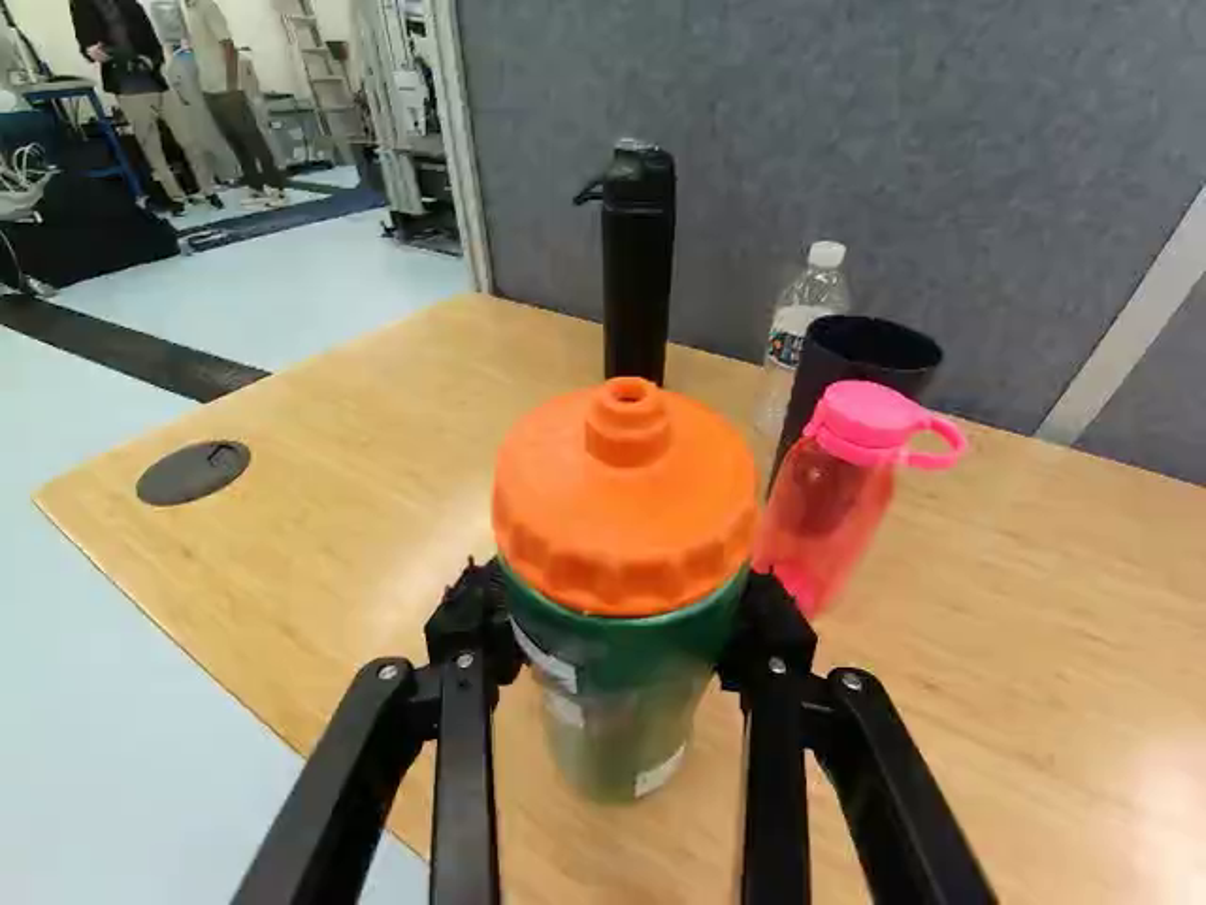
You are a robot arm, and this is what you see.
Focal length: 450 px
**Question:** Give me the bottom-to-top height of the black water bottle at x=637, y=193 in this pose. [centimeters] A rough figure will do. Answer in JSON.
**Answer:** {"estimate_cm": 24}

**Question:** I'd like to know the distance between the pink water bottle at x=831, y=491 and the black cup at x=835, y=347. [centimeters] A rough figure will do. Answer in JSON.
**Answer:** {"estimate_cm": 15}

